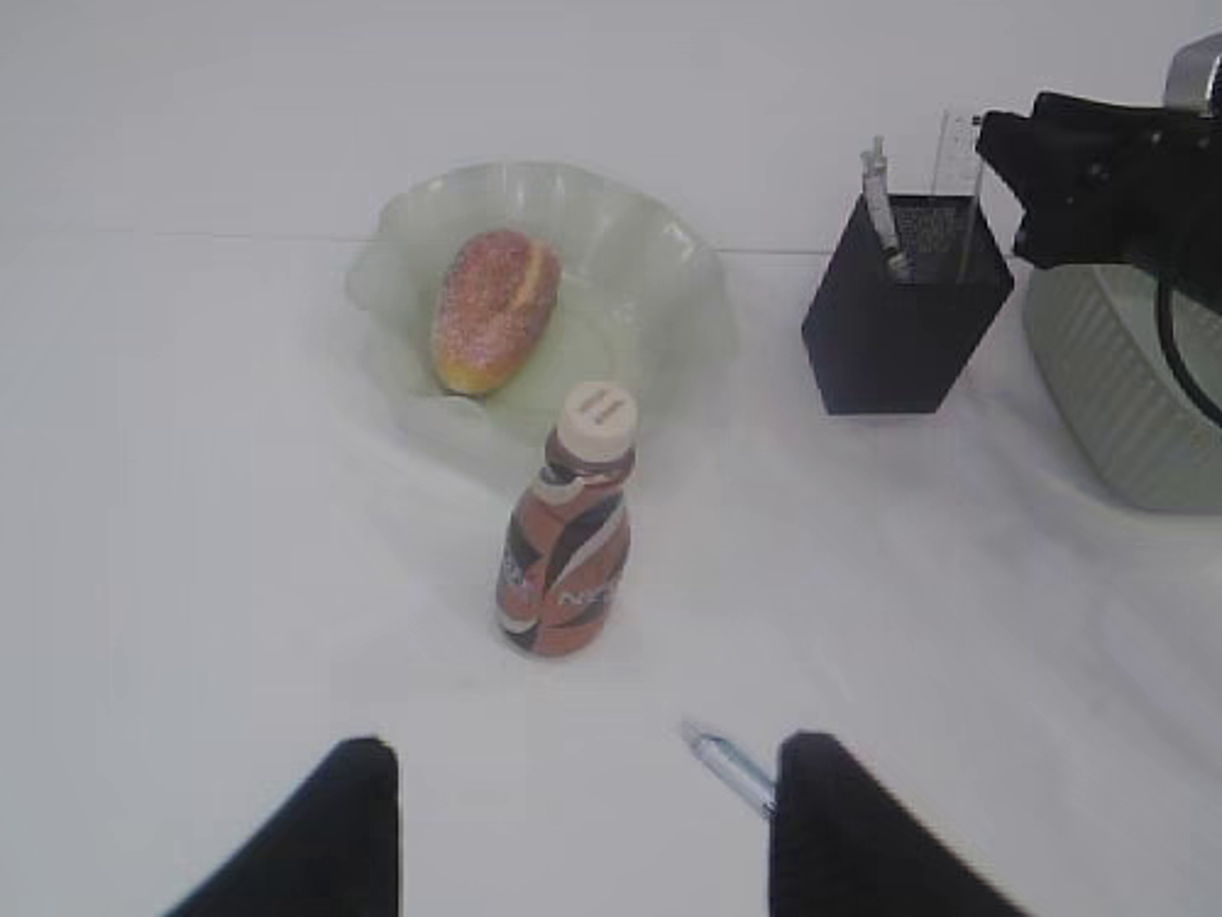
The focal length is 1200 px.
Width across the bread, please. Report lengths in cm. Leave out the unit. 5.9
Compute the depth of the bread in camera coordinates. Report lengths in cm. Leave out the unit. 65.9
Give the true size of the black pen holder along its longest axis. Report lengths in cm. Leave out the unit. 13.2
How long do you think the bread is? Report lengths in cm. Leave out the unit. 9.8
Determine the physical width of the black pen holder. Report lengths in cm. Leave out the unit. 9.2
Looking at this photo, what's the depth of the black pen holder? Report lengths in cm. Leave out the unit. 66.6
